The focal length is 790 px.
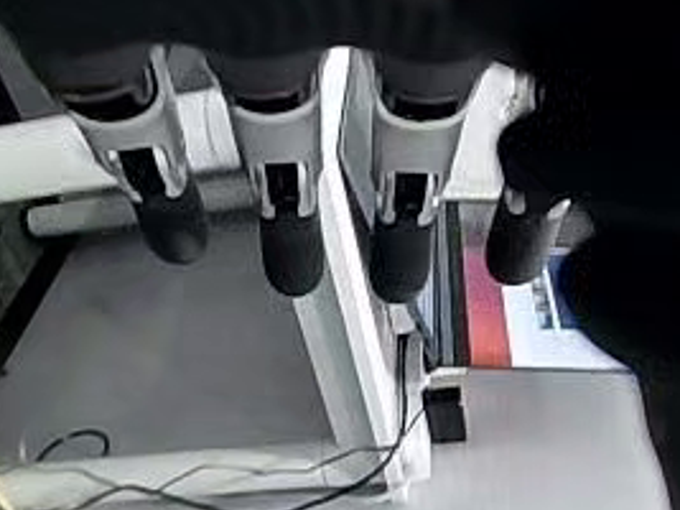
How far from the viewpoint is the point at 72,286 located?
125.5 centimetres

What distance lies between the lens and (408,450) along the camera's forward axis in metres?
0.80

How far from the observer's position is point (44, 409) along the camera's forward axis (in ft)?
3.35

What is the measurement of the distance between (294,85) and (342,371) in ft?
2.11

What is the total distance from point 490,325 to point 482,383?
0.532 ft

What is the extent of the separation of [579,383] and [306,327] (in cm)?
39.0

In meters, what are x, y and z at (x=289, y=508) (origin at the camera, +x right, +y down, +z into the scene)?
(-0.057, 0.278, 0.842)

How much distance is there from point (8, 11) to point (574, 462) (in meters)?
0.85

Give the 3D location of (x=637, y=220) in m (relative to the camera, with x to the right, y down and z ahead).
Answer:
(0.023, -0.003, 0.064)

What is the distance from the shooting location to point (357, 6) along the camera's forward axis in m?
0.07

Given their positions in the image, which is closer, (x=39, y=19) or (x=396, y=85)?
(x=39, y=19)

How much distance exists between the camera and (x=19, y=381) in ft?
3.54

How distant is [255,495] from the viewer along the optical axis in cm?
85.7

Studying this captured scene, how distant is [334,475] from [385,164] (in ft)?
2.27

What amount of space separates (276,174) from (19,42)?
8.1 cm

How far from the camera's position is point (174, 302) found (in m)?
1.18

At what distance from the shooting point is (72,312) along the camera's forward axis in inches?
47.24

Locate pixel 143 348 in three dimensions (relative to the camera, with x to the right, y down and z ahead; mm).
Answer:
(-271, 130, 1102)

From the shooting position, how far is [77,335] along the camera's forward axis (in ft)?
3.77
